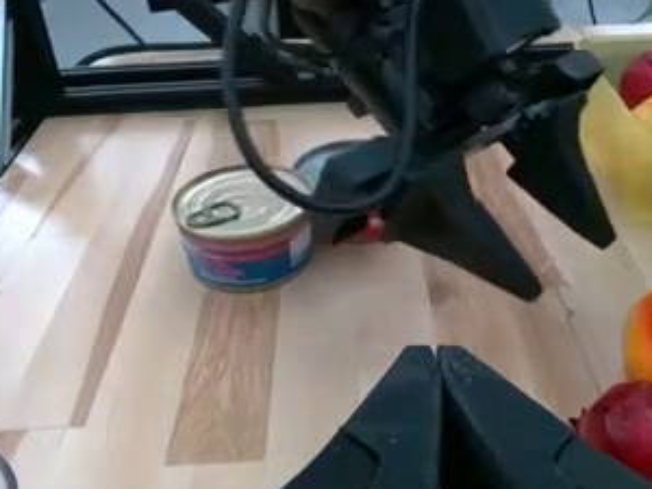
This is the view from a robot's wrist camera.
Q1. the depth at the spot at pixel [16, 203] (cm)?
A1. 53.8

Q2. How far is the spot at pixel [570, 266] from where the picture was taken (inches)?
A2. 16.9

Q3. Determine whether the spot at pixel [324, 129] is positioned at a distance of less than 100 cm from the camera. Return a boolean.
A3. true

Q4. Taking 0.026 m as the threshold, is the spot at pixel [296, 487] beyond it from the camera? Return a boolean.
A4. true

